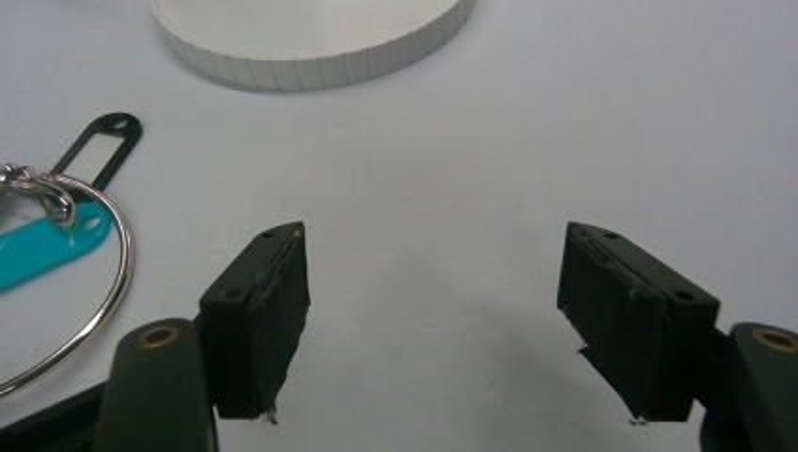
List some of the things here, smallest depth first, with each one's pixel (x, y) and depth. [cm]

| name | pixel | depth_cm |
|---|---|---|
| teal plastic key tag | [29, 251] | 13.9 |
| black plastic key tag | [125, 127] | 17.1 |
| white round lid | [247, 44] | 18.0 |

